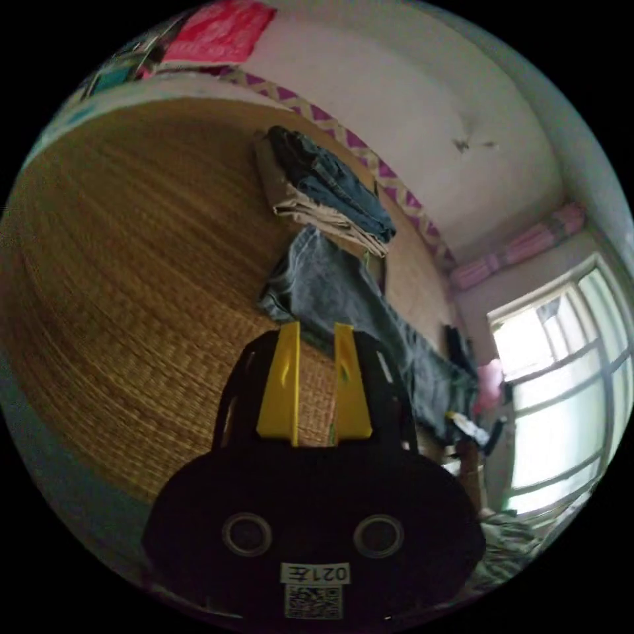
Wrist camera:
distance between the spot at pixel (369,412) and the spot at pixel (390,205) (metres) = 1.515
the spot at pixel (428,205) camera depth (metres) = 1.469
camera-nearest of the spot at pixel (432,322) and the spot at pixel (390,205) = spot at pixel (432,322)
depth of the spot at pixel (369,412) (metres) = 0.067
